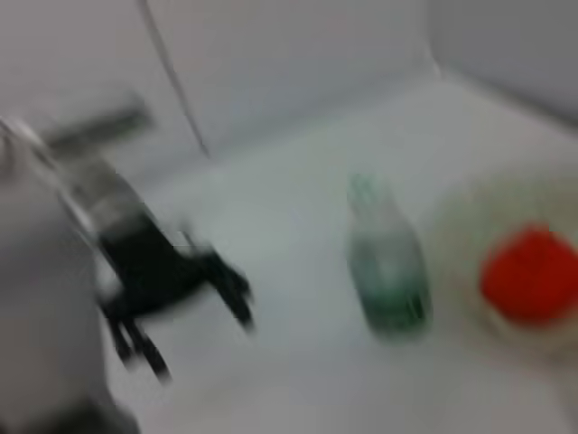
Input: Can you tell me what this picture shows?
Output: A blurry view of a robot arm with a black gripper over a white surface, near a greenish clear bottle and a pale round dish with a red object in it.
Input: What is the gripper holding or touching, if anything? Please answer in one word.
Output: Nothing
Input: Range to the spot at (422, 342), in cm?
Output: about 48.8 cm
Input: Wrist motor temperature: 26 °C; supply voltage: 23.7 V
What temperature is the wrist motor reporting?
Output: The wrist motor is reporting 26 °C.
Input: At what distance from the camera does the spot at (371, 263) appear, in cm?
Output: about 41.8 cm
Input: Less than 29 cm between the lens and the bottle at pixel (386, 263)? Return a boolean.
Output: false
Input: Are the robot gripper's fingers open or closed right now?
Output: They are open.
